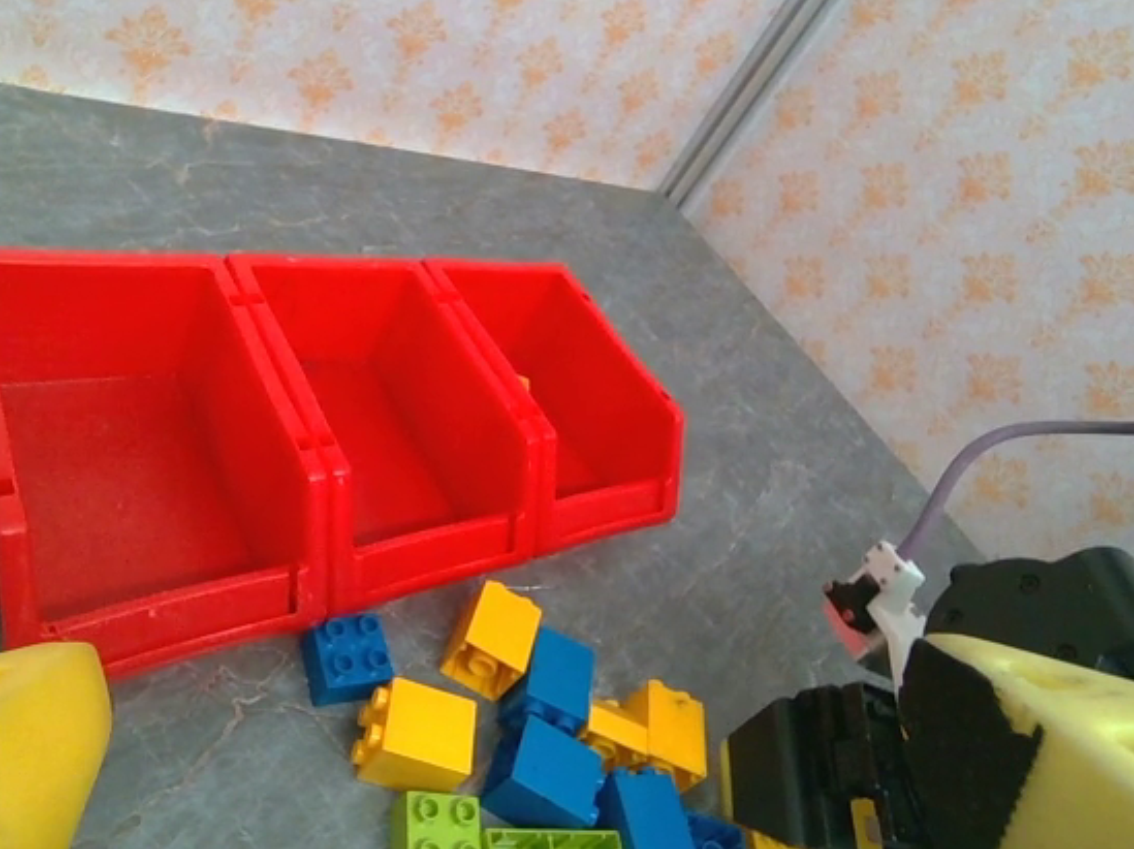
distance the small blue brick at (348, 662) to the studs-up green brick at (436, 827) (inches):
2.9
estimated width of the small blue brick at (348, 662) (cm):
3.5
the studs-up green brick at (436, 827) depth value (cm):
31.5
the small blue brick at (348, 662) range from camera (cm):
34.7
